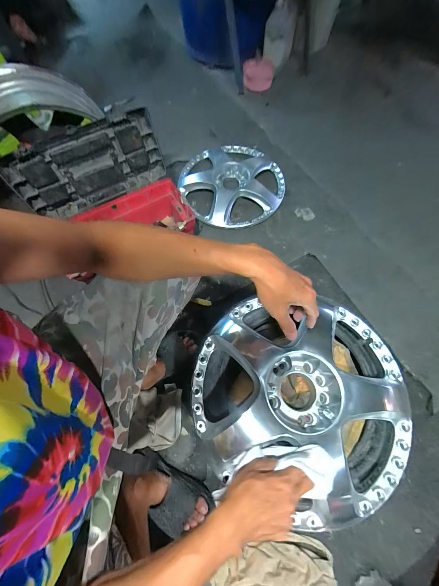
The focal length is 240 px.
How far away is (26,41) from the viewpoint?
1592mm

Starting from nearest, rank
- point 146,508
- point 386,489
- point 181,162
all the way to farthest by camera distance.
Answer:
point 386,489
point 146,508
point 181,162

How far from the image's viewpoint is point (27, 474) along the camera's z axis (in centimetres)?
18.0

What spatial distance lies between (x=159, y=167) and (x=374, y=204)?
0.889 metres

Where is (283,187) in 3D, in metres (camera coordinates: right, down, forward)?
(0.269, -0.441, 1.003)

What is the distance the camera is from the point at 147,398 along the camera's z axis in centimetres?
64.4

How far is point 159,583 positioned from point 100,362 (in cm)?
27.2

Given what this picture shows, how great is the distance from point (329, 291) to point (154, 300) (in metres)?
0.694

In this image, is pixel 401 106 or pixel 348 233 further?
pixel 401 106

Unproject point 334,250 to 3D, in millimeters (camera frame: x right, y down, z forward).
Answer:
(441, -161, 917)

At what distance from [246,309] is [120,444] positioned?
0.358m

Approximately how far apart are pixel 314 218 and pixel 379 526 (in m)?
0.951

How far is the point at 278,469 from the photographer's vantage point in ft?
1.246

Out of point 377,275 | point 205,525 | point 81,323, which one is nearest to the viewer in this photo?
point 205,525

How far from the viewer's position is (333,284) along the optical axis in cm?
86.5

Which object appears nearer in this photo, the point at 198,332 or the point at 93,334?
the point at 93,334

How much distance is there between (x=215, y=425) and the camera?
18.51 inches

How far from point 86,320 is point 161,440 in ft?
1.531

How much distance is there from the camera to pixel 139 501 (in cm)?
51.6

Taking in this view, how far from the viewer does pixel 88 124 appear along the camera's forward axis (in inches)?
25.90

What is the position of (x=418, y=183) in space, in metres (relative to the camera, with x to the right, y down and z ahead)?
(0.875, -0.480, 1.054)

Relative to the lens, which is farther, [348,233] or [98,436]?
[348,233]

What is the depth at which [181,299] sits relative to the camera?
42.9 centimetres
